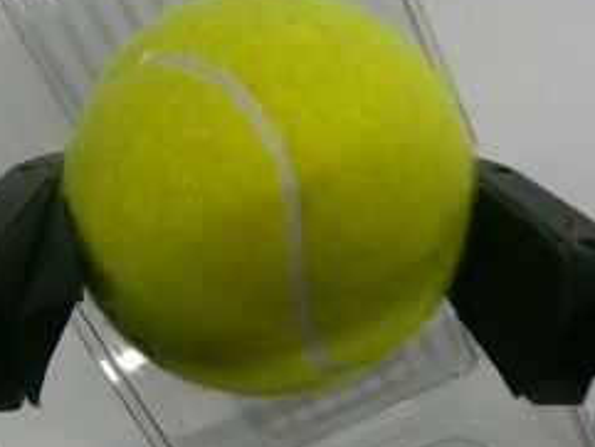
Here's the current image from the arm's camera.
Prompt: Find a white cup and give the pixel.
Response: I don't see the white cup anywhere in the frame.

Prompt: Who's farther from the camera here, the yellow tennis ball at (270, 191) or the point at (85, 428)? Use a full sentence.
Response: Of the pair the yellow tennis ball at (270, 191) and the point at (85, 428), the one farther out is the point at (85, 428).

